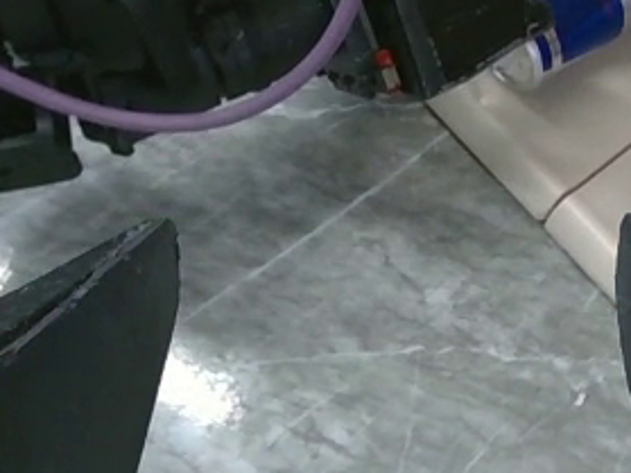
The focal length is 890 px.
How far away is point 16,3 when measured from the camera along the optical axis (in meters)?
0.330

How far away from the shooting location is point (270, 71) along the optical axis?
384 mm

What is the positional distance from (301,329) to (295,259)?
0.038 metres

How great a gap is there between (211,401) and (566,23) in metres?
0.265

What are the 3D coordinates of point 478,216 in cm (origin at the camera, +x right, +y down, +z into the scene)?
(9.0, -1.1, 48.6)

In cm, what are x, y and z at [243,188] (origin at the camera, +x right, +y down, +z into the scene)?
(-3.8, -2.7, 49.4)

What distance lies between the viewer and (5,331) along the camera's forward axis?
0.102m

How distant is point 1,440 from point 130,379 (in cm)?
3.7

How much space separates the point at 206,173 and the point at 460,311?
157 millimetres

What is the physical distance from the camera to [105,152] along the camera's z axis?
504 millimetres

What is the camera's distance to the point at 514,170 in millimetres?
475

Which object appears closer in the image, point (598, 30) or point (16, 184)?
point (16, 184)

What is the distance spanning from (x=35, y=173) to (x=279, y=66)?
0.110 metres

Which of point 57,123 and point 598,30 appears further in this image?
point 598,30

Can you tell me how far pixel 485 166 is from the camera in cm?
49.4

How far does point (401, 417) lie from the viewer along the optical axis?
1.458 feet

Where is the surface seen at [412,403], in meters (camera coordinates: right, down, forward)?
(0.049, 0.081, 0.447)

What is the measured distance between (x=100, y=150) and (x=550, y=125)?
249 millimetres

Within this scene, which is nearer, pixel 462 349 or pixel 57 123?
pixel 57 123

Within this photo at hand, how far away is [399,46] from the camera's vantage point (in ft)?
1.225

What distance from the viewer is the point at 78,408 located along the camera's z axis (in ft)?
0.376
